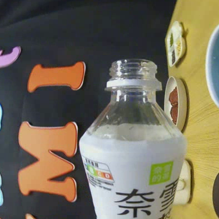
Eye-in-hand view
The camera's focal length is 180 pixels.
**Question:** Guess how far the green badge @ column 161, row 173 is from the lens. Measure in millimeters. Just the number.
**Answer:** 76

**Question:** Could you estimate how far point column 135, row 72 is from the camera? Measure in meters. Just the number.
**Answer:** 0.093

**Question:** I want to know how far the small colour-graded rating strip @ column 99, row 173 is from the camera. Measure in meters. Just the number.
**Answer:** 0.081

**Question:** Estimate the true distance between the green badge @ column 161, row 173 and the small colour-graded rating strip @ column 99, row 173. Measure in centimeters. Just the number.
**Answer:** 3.0

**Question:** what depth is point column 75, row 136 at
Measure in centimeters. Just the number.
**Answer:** 70.9

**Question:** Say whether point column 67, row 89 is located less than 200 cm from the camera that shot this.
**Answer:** Yep

